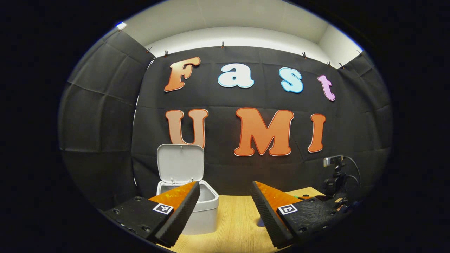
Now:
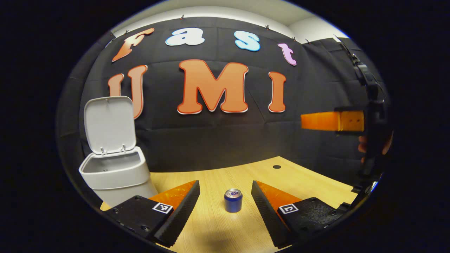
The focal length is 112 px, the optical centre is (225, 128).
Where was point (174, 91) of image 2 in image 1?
[233, 136]
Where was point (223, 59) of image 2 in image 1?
[273, 106]
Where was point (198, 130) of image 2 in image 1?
[249, 168]
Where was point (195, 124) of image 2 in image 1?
[247, 163]
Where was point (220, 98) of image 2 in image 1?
[270, 144]
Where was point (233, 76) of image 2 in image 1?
[281, 124]
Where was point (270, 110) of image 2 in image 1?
[309, 151]
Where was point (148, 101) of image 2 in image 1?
[209, 141]
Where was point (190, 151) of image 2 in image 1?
[239, 183]
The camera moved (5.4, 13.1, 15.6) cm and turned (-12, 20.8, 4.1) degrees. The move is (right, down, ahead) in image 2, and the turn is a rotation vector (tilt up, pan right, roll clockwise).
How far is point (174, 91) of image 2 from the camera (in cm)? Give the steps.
Match in image 1: (233, 136)
Lens distortion: too large to triangulate
Depth ≈ 50.4 cm
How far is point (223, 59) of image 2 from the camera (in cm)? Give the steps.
Match in image 1: (273, 106)
Lens distortion: too large to triangulate
Depth ≈ 53.8 cm
